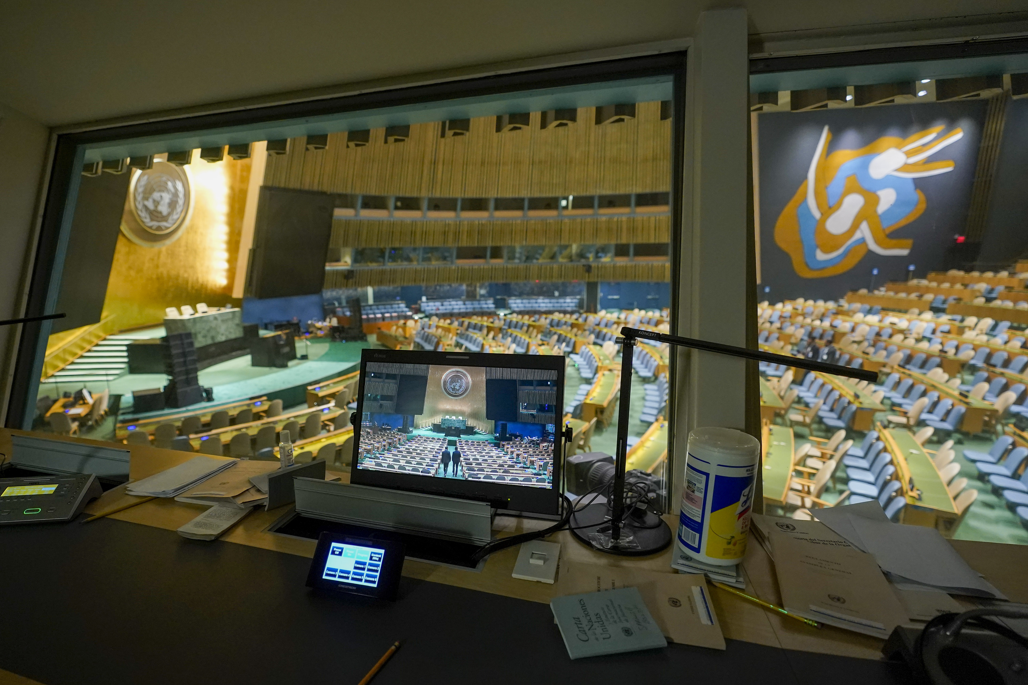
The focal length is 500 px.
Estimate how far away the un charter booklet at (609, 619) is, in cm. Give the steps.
Edges: (551, 601), (666, 644)
Physical size ≈ 21.7 cm
Apparent size = √((666 − 551)² + (644 − 601)²) = 123 px
Distance from the camera = focal length × physical size ÷ apparent size = 500 × 21.7 ÷ 123 = 88.2 cm
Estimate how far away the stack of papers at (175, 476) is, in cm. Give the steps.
Edges: (136, 495), (227, 458)
Physical size ≈ 30.8 cm
Apparent size = √((227 − 136)² + (495 − 458)²) = 98 px
Distance from the camera = focal length × physical size ÷ apparent size = 500 × 30.8 ÷ 98 = 157.1 cm
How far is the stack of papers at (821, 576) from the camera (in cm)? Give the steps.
Edges: (754, 515), (908, 623)
Physical size ≈ 37.1 cm
Apparent size = √((908 − 754)² + (623 − 515)²) = 188 px
Distance from the camera = focal length × physical size ÷ apparent size = 500 × 37.1 ÷ 188 = 98.7 cm
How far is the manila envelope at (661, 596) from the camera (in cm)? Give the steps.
Edges: (557, 588), (716, 613)
Physical size ≈ 31.7 cm
Apparent size = √((716 − 557)² + (613 − 588)²) = 161 px
Distance from the camera = focal length × physical size ÷ apparent size = 500 × 31.7 ÷ 161 = 98.4 cm
